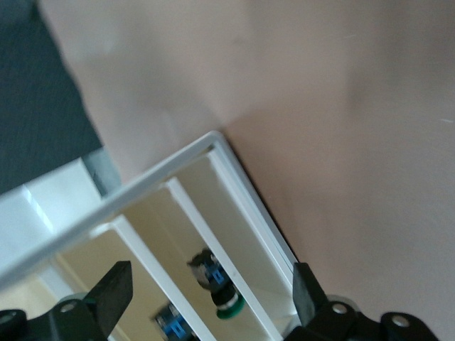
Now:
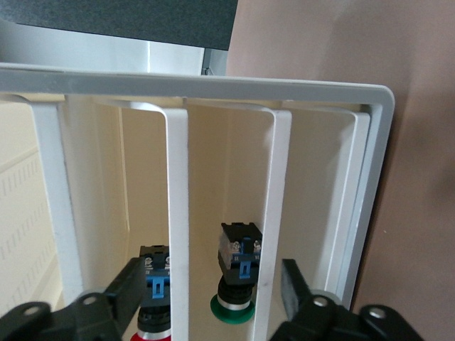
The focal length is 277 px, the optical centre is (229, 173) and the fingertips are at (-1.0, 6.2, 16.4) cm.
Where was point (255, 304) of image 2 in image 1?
[239, 291]
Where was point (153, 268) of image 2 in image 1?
[166, 320]
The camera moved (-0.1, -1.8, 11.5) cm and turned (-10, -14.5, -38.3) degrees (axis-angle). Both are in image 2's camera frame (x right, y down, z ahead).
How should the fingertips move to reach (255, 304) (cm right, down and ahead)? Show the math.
Match in image 1: (239, 291)
Lens distortion: small
Corrected for the turn = (239, 291) rotated by (10, 14.5, 38.3) degrees = (246, 245)
Disparity in y = 245 - 304 = -59 px
Pixels from centre = 245 - 173 = 72 px
Depth = (focal length * move down - pixels from centre * move ahead) / disparity = (277 * (-1.8) - 72 * 11.5) / (-59) = (-498.6 - 828) / (-59) = -1326.6 / (-59) = 22.5 cm
Right of the camera = (x - centre x) * depth / focal length = (255 - 229) * 22.5 / 277 = 2.1 cm
Down from the camera = (y - centre y) * depth / focal length = (304 - 173) * 22.5 / 277 = 10.6 cm
From the fingertips = (right, down, depth) - fingertips = (2.1, 10.6, 22.5) - (-1.0, 6.2, 16.4) = (3.1, 4.4, 6.1) cm
Between the fingers? no
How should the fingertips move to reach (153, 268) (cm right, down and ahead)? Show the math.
Match in image 1: (166, 320)
Lens distortion: small
Corrected for the turn = (166, 320) rotated by (10, 14.5, 38.3) degrees = (180, 219)
Disparity in y = 219 - 268 = -49 px
Pixels from centre = 219 - 173 = 46 px
Depth = (focal length * move down - pixels from centre * move ahead) / disparity = (277 * (-1.8) - 46 * 11.5) / (-49) = (-498.6 - 529) / (-49) = -1027.6 / (-49) = 21.0 cm
Right of the camera = (x - centre x) * depth / focal length = (153 - 229) * 21.0 / 277 = -5.8 cm
Down from the camera = (y - centre y) * depth / focal length = (268 - 173) * 21.0 / 277 = 7.2 cm
From the fingertips = (right, down, depth) - fingertips = (-5.8, 7.2, 21.0) - (-1.0, 6.2, 16.4) = (-4.8, 1.0, 4.6) cm
Between the fingers? no
